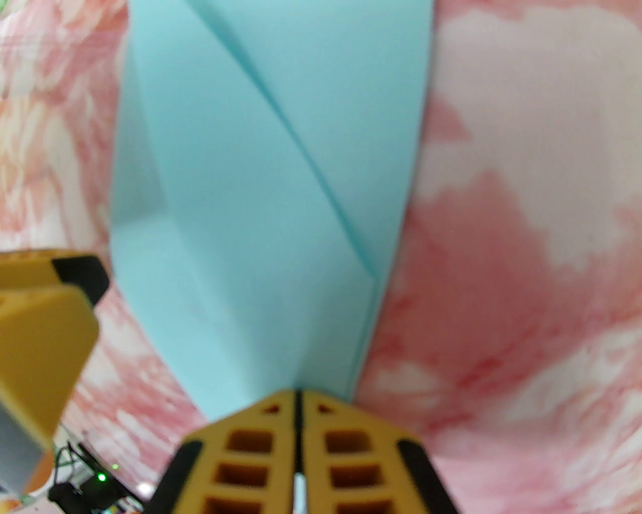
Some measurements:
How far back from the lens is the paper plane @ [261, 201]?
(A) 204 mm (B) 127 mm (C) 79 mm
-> C
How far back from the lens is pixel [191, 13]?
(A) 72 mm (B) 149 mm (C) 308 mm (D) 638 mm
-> A
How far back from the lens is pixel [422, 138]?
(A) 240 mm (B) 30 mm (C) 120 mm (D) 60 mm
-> D
